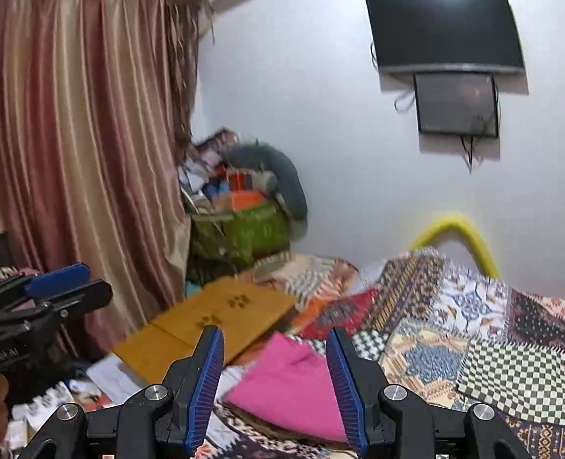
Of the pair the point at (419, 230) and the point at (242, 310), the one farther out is the point at (419, 230).
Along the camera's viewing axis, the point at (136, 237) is 1.63m out.
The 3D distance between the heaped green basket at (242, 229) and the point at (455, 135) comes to 1.20m.
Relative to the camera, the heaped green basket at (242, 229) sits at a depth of 1.66m.
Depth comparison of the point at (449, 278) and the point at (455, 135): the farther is the point at (455, 135).
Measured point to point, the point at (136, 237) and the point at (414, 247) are 1.56m apart.
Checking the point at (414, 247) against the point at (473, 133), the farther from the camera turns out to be the point at (414, 247).
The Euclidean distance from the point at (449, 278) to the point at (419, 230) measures 0.84m.
